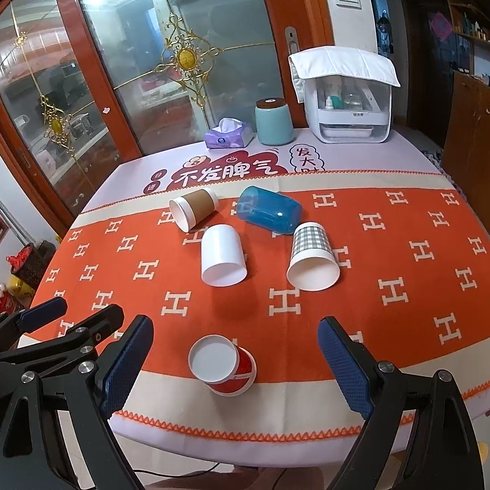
**Question:** Applying a synthetic depth-of-field filter focused right near the lens, which would lose more detail, the red paper cup at (222,365) or the blue plastic cup at (274,211)?
**Answer:** the blue plastic cup

**Question:** Of the statements the brown paper cup at (188,210) is nearer or the red paper cup at (222,365) is nearer, regarding closeness to the lens, which one holds?
**Answer:** the red paper cup is nearer

